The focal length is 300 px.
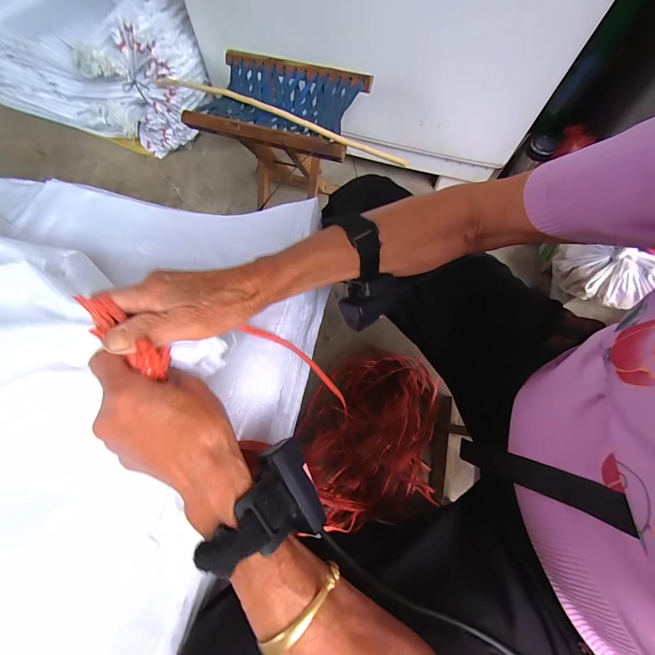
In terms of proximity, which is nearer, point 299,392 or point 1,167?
point 299,392

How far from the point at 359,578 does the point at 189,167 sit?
1045mm

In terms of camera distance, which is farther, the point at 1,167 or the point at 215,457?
the point at 1,167

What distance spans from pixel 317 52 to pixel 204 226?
457 millimetres

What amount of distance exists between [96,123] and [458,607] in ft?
4.43

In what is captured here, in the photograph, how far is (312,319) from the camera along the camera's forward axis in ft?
1.38

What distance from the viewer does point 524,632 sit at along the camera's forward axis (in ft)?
0.81

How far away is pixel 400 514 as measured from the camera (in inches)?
22.26

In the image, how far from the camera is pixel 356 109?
0.66 m

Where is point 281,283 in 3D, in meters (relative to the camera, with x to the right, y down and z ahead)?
(-0.038, -0.037, 0.253)

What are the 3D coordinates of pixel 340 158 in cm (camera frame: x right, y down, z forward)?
(2.3, -30.0, 53.2)

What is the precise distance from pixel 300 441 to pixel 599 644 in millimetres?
455

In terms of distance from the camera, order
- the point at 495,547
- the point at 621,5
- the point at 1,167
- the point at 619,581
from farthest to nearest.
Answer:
1. the point at 1,167
2. the point at 621,5
3. the point at 495,547
4. the point at 619,581

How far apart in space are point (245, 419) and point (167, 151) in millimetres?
967

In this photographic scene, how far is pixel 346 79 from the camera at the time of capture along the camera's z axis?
58.5cm

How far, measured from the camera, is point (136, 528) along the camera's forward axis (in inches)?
11.93

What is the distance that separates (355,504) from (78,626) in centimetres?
40.0

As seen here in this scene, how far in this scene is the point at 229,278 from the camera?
0.24 meters

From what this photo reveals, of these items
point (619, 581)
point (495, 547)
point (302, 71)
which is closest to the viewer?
point (619, 581)

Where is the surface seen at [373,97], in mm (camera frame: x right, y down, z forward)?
(92, -464, 606)

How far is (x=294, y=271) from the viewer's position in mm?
254

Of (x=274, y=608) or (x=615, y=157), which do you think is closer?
(x=274, y=608)

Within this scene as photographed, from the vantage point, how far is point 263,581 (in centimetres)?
16.6
